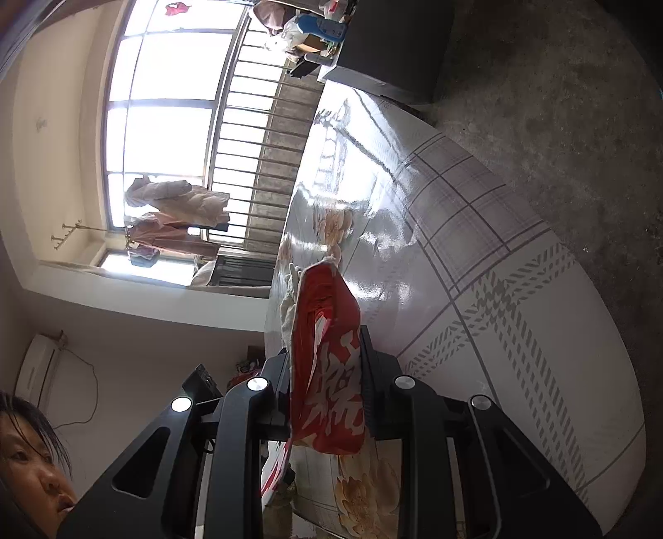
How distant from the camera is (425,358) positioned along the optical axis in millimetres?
99

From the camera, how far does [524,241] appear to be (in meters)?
0.07

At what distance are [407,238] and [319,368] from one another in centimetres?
7.7

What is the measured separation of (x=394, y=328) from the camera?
0.412 ft

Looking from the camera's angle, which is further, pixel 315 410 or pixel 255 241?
pixel 255 241

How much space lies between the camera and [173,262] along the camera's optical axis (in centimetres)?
271.5

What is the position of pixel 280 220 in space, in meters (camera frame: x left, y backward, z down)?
(0.522, -2.659, -0.580)

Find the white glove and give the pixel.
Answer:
[288, 303]

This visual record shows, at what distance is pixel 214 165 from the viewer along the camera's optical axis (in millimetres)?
2090

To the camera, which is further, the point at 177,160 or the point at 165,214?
the point at 177,160

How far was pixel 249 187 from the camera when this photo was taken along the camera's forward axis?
233.3 cm

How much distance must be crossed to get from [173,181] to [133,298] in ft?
3.02

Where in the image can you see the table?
(497, 290)

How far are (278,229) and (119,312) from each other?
187.2 cm

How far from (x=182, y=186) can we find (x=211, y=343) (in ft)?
3.88

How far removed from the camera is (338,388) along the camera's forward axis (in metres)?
0.09

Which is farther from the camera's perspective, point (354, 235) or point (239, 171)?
point (239, 171)

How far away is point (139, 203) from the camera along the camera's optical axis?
1.60m

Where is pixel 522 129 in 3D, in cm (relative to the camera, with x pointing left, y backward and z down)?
(-51.9, -45.0, -38.7)
